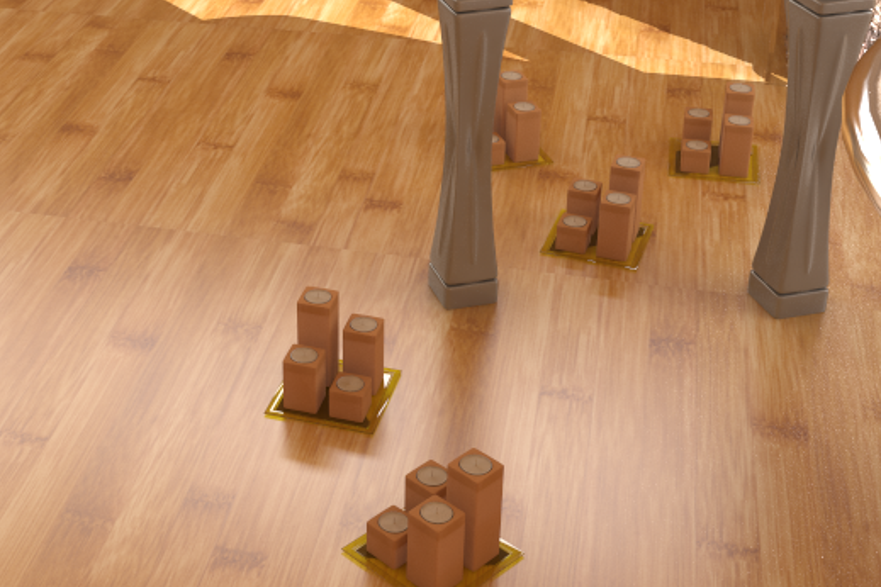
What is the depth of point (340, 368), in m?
1.830
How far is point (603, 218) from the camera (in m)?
2.157
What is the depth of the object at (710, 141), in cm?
244.0
